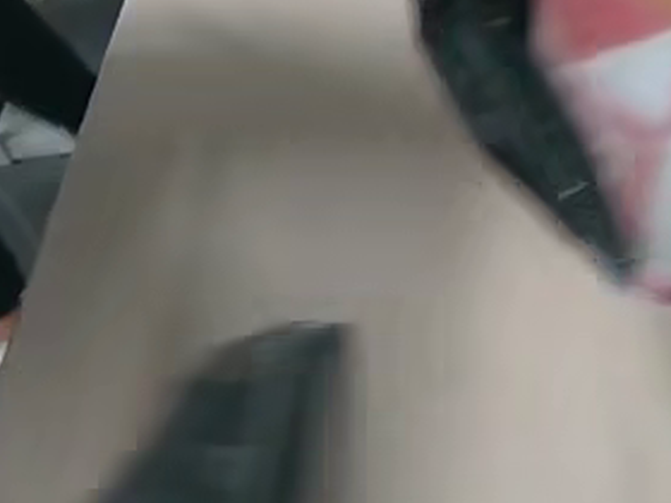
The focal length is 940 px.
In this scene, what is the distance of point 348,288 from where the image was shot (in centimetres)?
25.1

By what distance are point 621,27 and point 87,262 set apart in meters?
0.179

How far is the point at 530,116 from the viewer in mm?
180

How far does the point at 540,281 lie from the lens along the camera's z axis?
9.43 inches

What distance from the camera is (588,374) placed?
0.217 meters

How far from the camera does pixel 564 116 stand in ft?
0.569

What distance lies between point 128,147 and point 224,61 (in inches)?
1.93

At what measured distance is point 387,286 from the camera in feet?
0.816

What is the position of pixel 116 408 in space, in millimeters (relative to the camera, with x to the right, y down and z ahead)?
(-54, 39, 239)

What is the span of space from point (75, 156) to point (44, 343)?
7.6cm

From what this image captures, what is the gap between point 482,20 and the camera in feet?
0.597

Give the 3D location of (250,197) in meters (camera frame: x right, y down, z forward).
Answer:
(-0.025, -0.016, 0.283)

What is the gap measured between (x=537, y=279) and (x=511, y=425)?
0.147ft

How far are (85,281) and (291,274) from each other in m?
0.059

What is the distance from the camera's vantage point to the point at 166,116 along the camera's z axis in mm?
319

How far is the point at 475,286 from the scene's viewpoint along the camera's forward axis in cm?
24.3

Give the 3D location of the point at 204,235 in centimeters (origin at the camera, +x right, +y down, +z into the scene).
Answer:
(-3.7, -0.4, 27.6)

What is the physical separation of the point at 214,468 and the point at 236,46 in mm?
286
